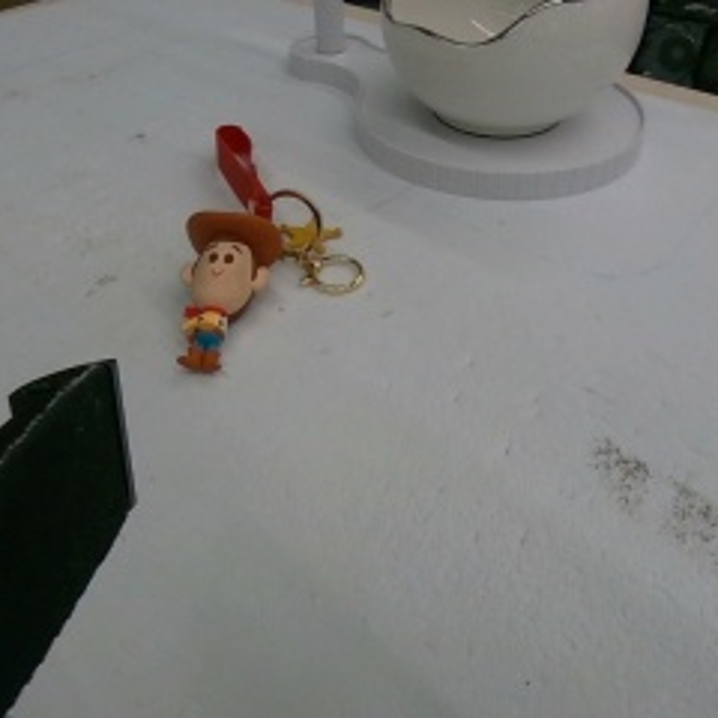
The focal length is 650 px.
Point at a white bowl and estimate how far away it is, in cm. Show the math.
Pixel: (507, 64)
Edges: (396, 68), (623, 68)
Apparent size = 623 − 396 = 227 px
Actual size ≈ 11.1 cm
Distance from the camera = focal length × actual size ÷ apparent size = 650 × 11.1 ÷ 227 = 31.8 cm
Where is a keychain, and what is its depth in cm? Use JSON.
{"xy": [240, 243], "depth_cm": 26.7}
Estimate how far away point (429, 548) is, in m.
0.189
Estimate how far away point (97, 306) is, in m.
0.273
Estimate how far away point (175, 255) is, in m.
0.297
